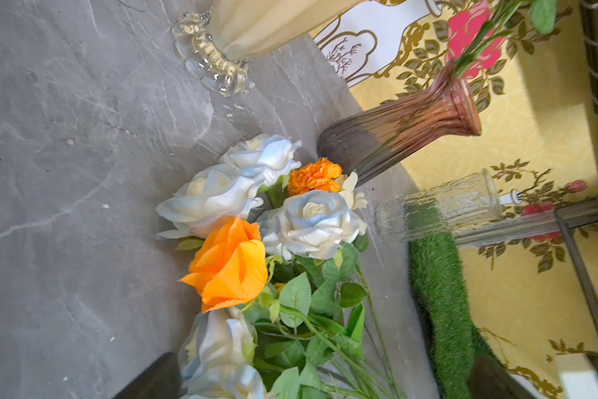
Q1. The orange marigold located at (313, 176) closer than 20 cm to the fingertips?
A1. no

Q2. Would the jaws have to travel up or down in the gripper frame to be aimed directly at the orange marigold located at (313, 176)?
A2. down

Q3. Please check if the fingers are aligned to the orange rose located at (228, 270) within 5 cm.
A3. no

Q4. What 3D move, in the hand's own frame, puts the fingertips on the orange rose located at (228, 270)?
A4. left 6.4 cm, down 4.3 cm and forward 10.1 cm

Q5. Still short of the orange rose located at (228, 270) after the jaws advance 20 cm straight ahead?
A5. no

